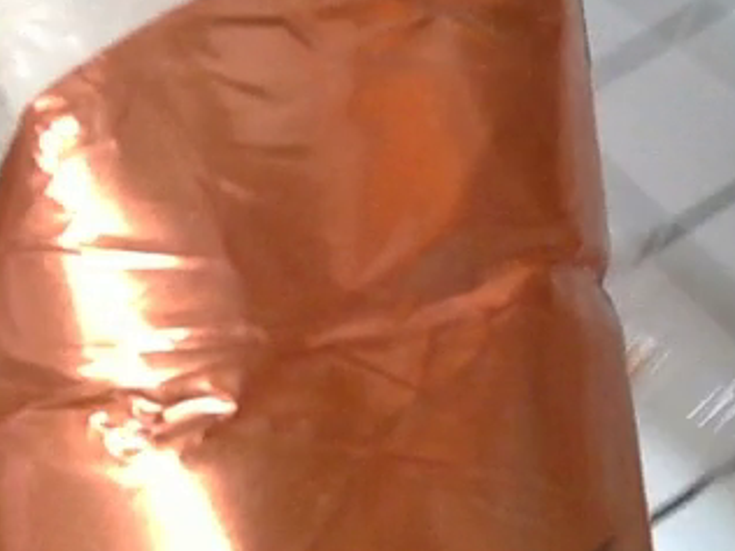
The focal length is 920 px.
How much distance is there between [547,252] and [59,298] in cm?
3.3

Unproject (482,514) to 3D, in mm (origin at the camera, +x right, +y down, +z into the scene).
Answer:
(7, 15, 58)

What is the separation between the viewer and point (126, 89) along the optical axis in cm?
5.9

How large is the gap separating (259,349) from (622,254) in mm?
390

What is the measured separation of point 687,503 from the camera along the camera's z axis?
0.358m

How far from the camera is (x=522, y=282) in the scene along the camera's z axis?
6.2 centimetres

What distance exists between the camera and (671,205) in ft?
1.426

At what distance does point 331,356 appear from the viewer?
0.188 feet

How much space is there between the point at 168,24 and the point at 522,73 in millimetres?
25

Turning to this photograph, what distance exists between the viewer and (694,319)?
0.400m

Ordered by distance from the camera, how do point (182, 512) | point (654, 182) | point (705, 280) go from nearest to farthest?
point (182, 512), point (705, 280), point (654, 182)

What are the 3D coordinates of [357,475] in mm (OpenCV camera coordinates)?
(-1, 12, 56)

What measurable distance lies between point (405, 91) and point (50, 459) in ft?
0.109

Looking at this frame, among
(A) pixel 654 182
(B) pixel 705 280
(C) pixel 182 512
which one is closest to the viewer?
(C) pixel 182 512

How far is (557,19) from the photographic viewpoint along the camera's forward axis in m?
0.069

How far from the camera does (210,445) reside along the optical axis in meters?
0.055

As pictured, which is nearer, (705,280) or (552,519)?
(552,519)

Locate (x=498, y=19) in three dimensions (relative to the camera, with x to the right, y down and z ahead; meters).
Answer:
(0.009, -0.018, 0.065)

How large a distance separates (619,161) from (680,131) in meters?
0.034

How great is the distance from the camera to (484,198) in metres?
0.062

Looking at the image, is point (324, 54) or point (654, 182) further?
point (654, 182)
